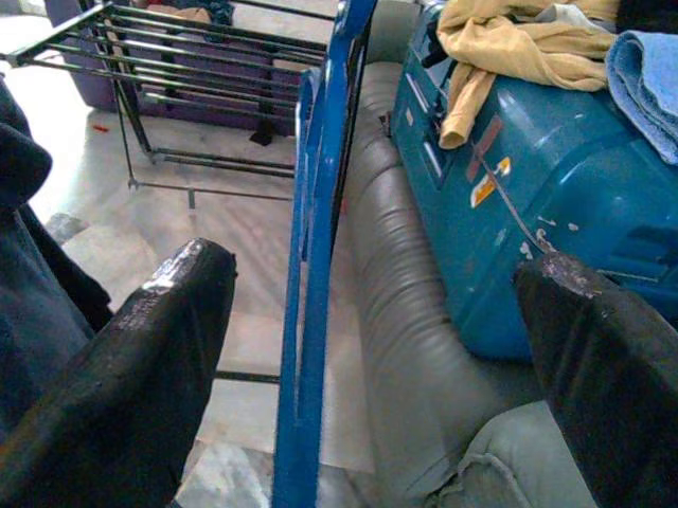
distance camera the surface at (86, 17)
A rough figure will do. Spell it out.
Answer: seven hundred seventy-eight millimetres
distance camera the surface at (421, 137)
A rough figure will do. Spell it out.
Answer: six hundred twenty-five millimetres
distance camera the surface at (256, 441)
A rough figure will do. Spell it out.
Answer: seven hundred fifty-four millimetres
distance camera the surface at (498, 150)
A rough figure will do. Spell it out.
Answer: four hundred twenty-seven millimetres
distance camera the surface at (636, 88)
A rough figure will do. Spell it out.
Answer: three hundred seventy-three millimetres
